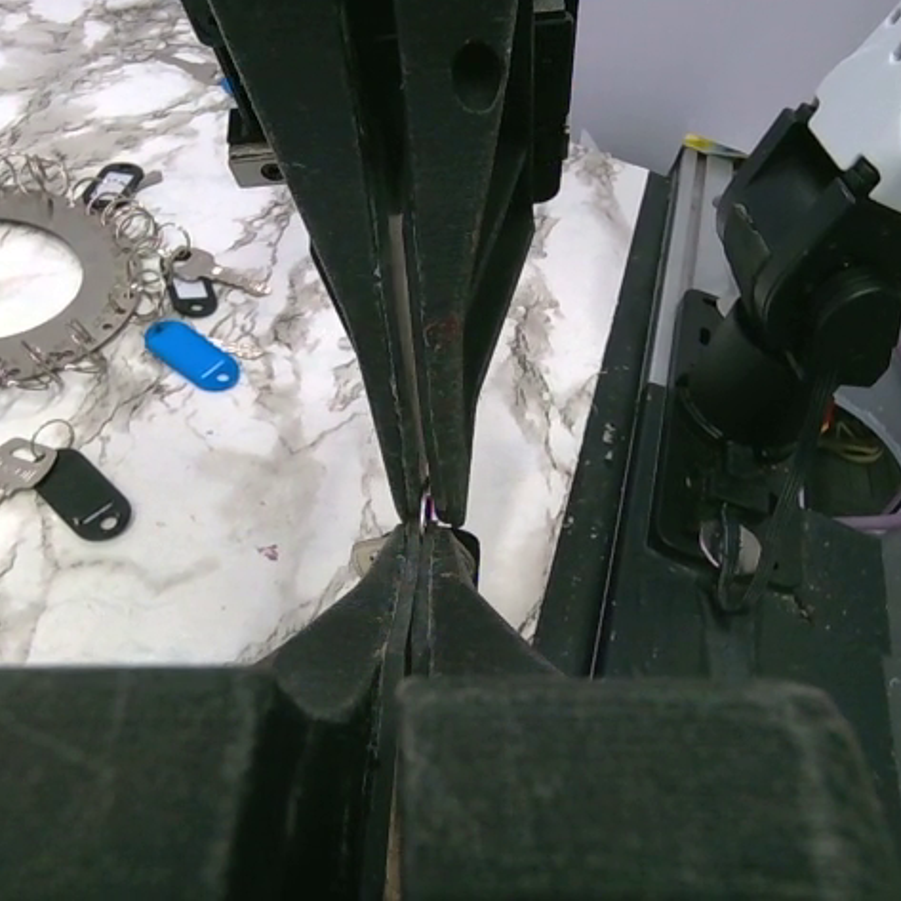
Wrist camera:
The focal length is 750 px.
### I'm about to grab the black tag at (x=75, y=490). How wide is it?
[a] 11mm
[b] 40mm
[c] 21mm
[c]

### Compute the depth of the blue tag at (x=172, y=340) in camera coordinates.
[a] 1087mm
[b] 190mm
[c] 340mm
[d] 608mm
[c]

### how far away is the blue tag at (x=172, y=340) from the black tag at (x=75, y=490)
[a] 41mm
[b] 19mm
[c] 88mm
[c]

